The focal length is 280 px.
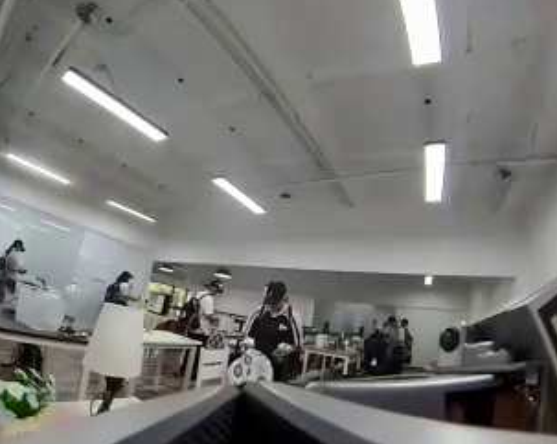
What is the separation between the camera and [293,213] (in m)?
5.328

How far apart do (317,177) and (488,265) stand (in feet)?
9.849

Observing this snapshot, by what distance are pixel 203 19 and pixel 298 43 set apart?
2.690ft

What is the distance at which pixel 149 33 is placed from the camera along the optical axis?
2.211 m

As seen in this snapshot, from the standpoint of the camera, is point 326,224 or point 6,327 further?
point 326,224

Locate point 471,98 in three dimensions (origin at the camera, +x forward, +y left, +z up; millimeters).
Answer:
(2390, -1903, 1223)

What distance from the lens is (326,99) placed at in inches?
111.81

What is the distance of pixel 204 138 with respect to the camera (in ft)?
12.374

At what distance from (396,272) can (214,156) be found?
3428 mm

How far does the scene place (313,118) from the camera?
313.9 cm

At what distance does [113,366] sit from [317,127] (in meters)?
3.236

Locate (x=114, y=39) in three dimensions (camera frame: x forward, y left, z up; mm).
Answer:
(2233, 1568, 1891)

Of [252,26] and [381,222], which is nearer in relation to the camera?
[252,26]

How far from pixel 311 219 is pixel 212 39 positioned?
3.518 m

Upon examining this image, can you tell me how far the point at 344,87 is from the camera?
263.6 cm

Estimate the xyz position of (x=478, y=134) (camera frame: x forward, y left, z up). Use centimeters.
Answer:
(281.0, -227.6, 100.5)

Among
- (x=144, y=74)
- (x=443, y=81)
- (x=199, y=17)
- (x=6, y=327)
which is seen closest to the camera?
(x=6, y=327)

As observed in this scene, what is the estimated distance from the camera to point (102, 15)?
195.4 cm

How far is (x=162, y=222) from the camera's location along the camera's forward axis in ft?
18.824

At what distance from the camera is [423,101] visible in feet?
8.552

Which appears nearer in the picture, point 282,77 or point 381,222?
point 282,77

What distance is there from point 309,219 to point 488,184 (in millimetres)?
2959

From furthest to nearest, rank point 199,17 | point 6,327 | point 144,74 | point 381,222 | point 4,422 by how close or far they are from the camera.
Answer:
1. point 381,222
2. point 144,74
3. point 199,17
4. point 6,327
5. point 4,422
